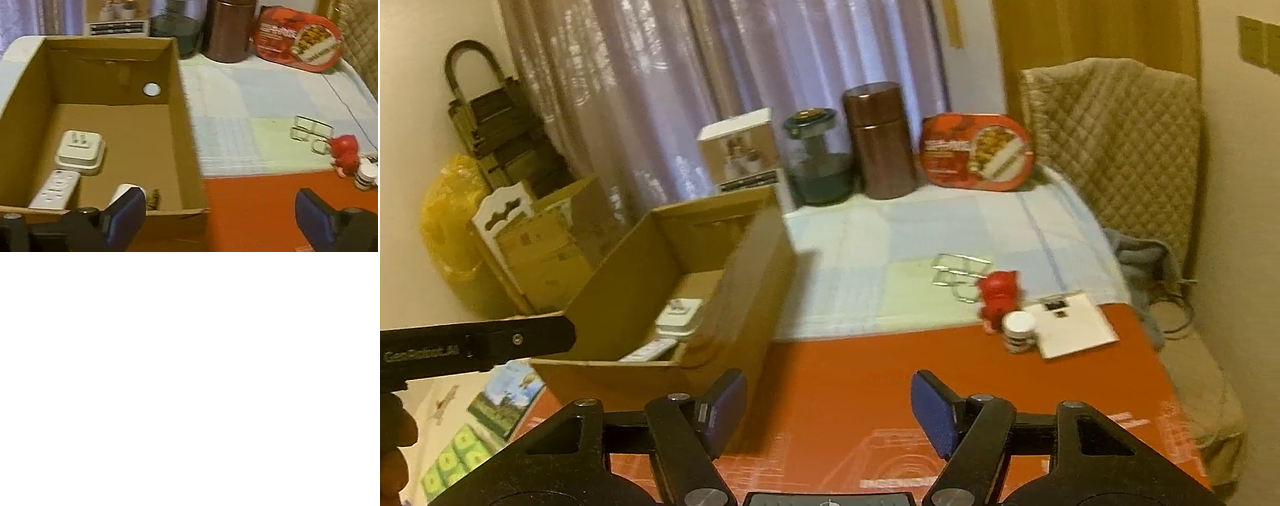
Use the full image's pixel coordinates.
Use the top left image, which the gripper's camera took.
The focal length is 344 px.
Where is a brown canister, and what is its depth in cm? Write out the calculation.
Location: (233, 19)
Edges: (206, 12), (253, 19)
Size in pixels = √((253 − 206)² + (19 − 12)²) = 48 px
Real size ≈ 10.5 cm
Distance from the camera = focal length × real size ÷ size in pixels = 344 × 10.5 ÷ 48 = 75.2 cm
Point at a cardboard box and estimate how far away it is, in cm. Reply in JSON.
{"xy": [185, 113], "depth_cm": 39.5}
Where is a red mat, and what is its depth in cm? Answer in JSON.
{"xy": [258, 223], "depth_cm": 42.5}
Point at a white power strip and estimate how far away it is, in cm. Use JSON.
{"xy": [55, 195], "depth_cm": 35.4}
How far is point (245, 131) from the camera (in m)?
0.574
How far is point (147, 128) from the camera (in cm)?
54.0
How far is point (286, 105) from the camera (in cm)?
65.6
